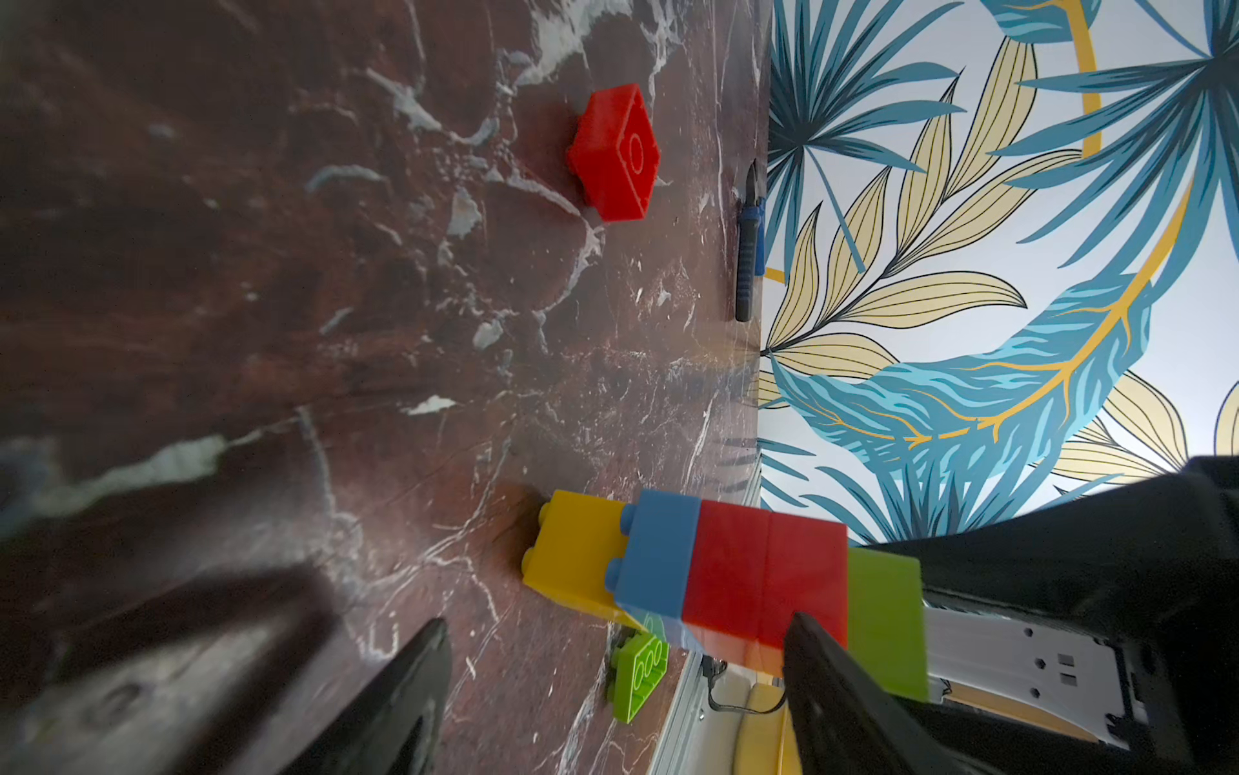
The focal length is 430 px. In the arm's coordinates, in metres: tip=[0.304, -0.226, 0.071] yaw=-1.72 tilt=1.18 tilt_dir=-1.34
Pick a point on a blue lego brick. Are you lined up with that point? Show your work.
Blue lego brick: at (647, 585)
Spot straight below the gripper: (430, 573)
Offset right in the image ≈ 0.025 m
Offset up in the image ≈ -0.002 m
Image right, in the arm's axes = (cos(yaw), sin(yaw)) = (cos(-1.72), sin(-1.72)) = (-0.149, -0.989)
Image up, in the arm's axes = (-sin(yaw), cos(yaw)) = (0.989, -0.149)
Move = offset right × image right + offset up × image up = 0.025 × (-0.149, -0.989) + (-0.002) × (0.989, -0.149) = (-0.006, -0.024) m
Target = tip + move = (0.304, -0.226) + (-0.006, -0.024) = (0.298, -0.250) m
Length of the move = √((-0.006)² + (-0.024)²) = 0.025 m
Lined up (within 0.02 m)? 0.025 ≥ 0.02, so no
